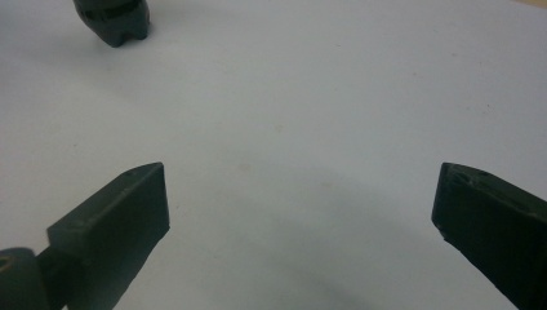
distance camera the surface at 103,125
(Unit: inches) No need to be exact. I'd estimate 9 in.
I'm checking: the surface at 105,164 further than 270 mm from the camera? no
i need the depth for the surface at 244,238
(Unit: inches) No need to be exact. It's 7 in away.
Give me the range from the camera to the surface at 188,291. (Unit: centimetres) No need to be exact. The depth is 16 cm.
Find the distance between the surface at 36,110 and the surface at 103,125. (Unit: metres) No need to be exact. Just about 0.07 m.
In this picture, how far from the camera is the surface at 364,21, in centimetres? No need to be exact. Estimated at 29 cm.
